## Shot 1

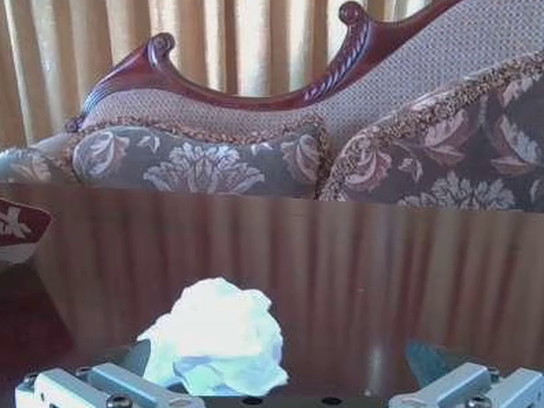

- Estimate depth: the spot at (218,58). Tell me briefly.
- Depth: 2.13 metres.
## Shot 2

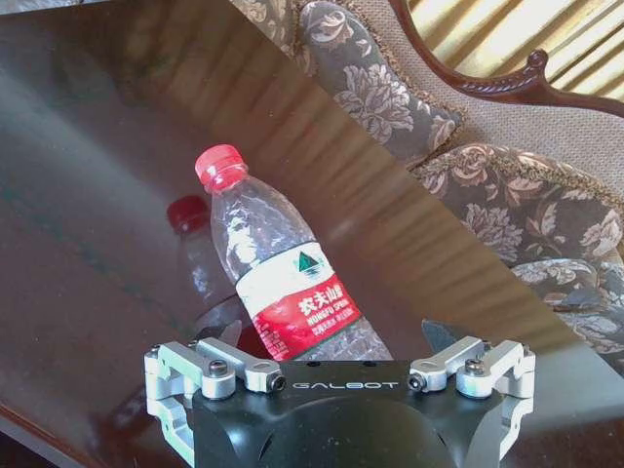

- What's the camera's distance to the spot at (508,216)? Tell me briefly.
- Close to 1.42 metres.
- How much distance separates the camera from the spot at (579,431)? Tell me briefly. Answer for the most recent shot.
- Roughly 0.44 metres.
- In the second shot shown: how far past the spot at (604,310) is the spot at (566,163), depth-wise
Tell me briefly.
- Depth difference is 0.28 metres.
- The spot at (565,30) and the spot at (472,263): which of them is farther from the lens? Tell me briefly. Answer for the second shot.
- The spot at (565,30).
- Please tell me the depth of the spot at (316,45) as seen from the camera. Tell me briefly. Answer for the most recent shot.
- 1.27 metres, roughly.
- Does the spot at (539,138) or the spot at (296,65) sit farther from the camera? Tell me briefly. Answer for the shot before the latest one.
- That's the spot at (296,65).
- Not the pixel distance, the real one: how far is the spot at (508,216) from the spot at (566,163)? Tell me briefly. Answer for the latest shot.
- The distance is about 0.32 metres.
